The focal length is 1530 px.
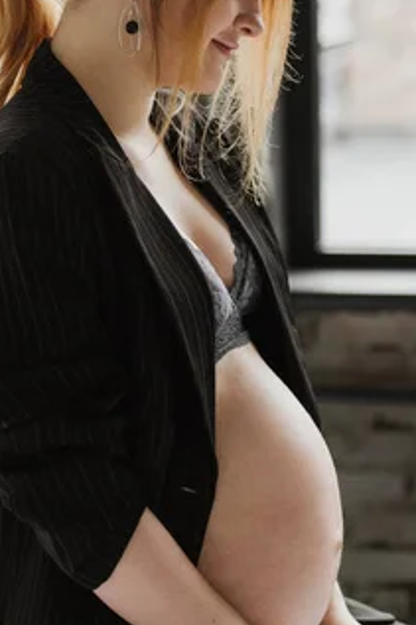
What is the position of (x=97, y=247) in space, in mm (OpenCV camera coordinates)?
(-99, -58, 1375)

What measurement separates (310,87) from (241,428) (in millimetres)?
1825

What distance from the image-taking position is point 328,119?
3.28m

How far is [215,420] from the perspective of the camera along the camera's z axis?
1.51 meters

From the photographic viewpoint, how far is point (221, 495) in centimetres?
151

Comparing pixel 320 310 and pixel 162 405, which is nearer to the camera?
pixel 162 405

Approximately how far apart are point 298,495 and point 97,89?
0.46 meters

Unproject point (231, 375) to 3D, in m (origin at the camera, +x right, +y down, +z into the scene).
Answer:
(0.02, 0.06, 1.55)

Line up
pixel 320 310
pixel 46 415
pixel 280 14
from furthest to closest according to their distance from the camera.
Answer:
pixel 320 310
pixel 280 14
pixel 46 415

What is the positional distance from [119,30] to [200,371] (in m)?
0.34

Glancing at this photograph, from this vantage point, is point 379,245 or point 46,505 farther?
point 379,245

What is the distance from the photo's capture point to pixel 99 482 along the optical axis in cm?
136

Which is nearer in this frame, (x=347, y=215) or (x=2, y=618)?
(x=2, y=618)

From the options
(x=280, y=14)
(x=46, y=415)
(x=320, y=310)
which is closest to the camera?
(x=46, y=415)

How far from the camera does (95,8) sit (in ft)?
4.82

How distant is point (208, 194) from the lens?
1.70m

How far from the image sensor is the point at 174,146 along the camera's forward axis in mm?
1708

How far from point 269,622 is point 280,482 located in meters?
0.14

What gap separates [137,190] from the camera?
1.44m

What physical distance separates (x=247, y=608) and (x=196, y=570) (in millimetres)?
111

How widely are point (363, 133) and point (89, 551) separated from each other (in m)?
2.06

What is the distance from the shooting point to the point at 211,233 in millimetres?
1640

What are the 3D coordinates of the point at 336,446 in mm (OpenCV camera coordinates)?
(258, 269, 3115)
